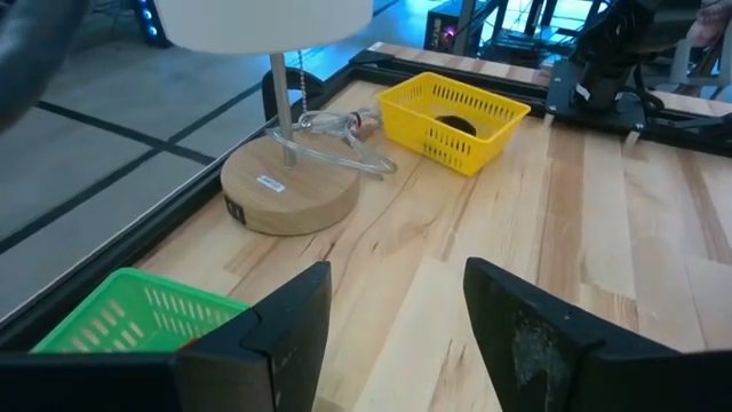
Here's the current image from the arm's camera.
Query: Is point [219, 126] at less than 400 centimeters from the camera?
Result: Yes.
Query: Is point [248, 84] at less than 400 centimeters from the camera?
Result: Yes.
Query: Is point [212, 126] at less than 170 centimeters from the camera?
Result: No.
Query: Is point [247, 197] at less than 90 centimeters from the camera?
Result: Yes.
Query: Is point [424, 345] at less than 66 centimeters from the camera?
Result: Yes.
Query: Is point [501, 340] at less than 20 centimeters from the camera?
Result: Yes.
